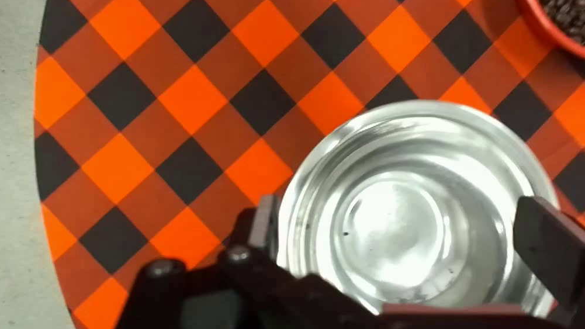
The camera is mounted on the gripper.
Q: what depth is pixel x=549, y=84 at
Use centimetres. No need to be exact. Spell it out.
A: Thirty-six centimetres.
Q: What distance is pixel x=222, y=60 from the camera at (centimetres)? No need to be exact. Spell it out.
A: Thirty-five centimetres.
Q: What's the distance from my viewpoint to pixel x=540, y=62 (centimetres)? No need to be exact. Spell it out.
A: Thirty-six centimetres.
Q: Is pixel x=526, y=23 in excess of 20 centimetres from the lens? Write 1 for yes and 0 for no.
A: 1
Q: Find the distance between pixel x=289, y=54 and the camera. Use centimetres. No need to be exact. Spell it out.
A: Thirty-five centimetres.
